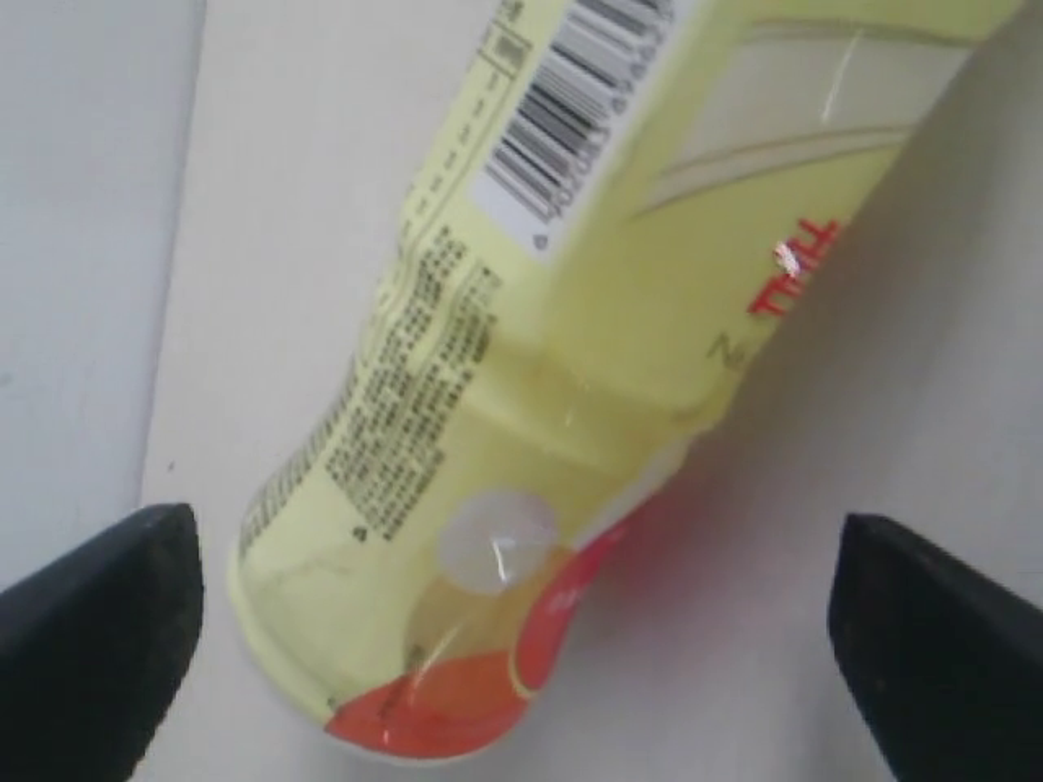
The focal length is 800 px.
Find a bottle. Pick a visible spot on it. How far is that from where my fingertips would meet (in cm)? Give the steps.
Where the fingertips would meet: at (529, 568), depth ~ 12.0 cm
Bottle: at (538, 377), depth ~ 10.9 cm
Forward = object depth - fingertip depth = 10.9 - 12.0 = -1.1 cm
Right of the fingertips ~ 0.1 cm
Down from the fingertips ~ -2.9 cm
Straight-line distance = sqrt(forward**2 + right**2 + down**2) = sqrt((-1.1)**2 + 0.1**2 + (-2.9)**2) = 3.1 cm
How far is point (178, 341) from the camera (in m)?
0.244
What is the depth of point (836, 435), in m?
0.143
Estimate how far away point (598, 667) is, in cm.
17.0
